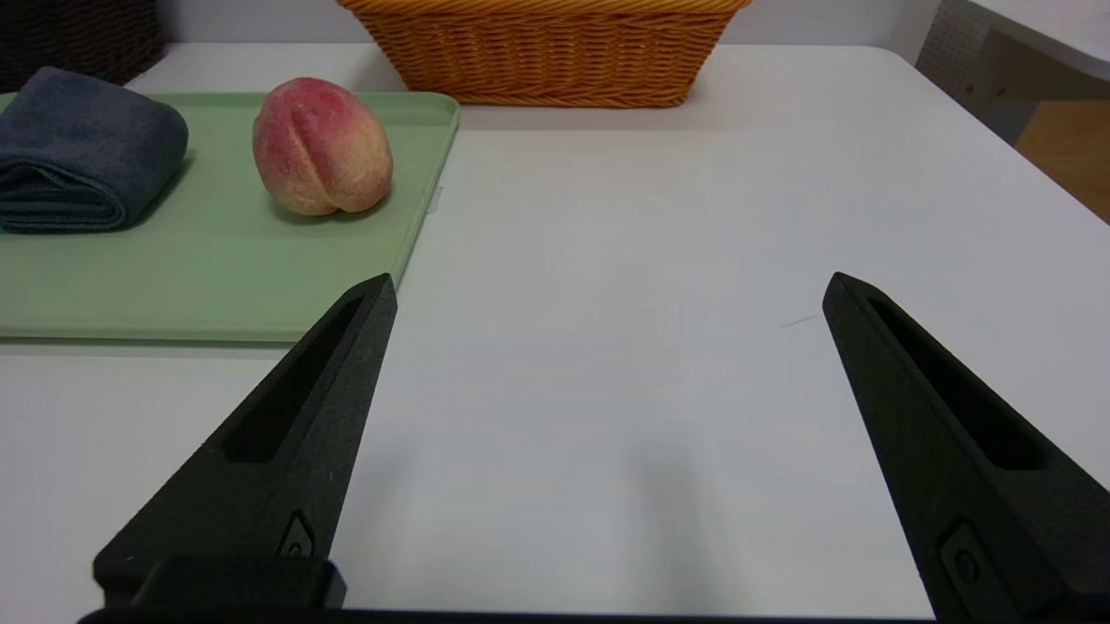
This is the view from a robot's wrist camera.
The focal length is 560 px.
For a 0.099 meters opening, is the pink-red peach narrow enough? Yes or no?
Yes

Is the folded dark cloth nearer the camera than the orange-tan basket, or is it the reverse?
The folded dark cloth

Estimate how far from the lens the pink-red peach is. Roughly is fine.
Around 0.29 meters

